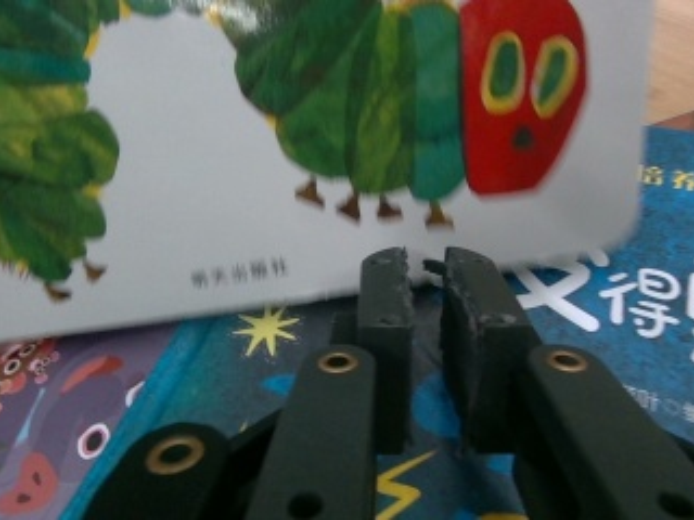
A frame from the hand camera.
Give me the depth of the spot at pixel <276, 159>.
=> Roughly 11.6 cm.
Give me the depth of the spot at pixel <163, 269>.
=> Roughly 12.9 cm.
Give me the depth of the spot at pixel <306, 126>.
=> Roughly 11.2 cm.
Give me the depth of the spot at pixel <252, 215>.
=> Roughly 12.2 cm.
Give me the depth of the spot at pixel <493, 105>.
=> Roughly 10.6 cm.
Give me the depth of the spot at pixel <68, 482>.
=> Roughly 12.7 cm.
